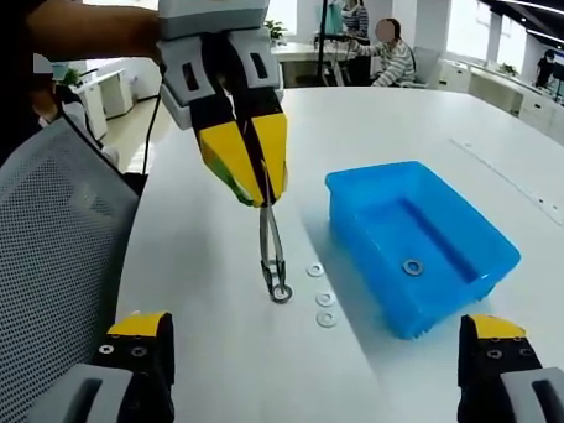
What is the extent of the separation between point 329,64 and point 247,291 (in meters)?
2.366

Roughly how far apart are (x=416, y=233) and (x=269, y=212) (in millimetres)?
185

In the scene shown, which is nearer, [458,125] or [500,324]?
[500,324]

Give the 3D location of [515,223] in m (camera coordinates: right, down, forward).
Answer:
(0.308, 0.020, 0.246)

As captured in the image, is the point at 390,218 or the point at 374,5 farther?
the point at 374,5

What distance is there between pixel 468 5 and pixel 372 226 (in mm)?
5754

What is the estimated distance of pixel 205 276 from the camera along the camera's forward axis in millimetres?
228

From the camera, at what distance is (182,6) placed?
0.379 ft

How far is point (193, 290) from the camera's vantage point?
8.48 inches

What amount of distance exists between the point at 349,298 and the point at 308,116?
1.437 ft

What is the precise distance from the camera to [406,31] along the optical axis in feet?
9.758

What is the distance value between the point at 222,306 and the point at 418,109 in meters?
0.681

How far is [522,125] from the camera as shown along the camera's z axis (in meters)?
0.597

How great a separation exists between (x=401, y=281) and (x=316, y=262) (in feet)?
0.306

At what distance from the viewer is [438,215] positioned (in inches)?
9.60

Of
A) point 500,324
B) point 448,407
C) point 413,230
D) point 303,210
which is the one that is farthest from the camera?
point 303,210

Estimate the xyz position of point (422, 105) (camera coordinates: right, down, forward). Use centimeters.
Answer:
(40.4, -31.3, 64.2)

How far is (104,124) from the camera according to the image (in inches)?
107.41

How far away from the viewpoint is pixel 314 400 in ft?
0.458

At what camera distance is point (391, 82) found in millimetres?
1767

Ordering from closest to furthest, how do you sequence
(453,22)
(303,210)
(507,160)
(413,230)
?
(413,230)
(303,210)
(507,160)
(453,22)

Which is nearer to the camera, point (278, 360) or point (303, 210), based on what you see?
point (278, 360)

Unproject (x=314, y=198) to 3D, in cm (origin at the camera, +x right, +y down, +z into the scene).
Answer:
(3.9, -1.6, 31.1)
